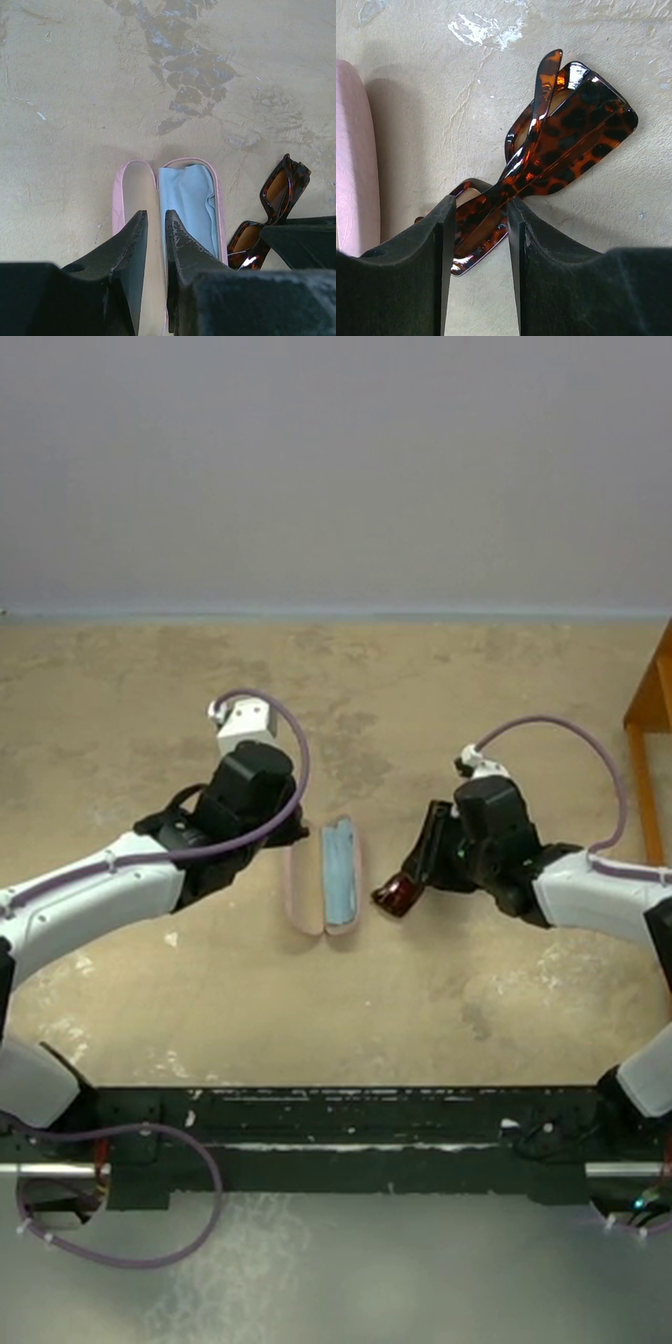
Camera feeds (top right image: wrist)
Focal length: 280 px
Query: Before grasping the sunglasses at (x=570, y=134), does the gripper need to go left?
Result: no
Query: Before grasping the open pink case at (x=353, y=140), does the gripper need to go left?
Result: yes
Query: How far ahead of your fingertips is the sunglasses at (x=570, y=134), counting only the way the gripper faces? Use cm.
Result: about 1.5 cm
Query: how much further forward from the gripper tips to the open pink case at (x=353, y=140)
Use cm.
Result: about 2.7 cm
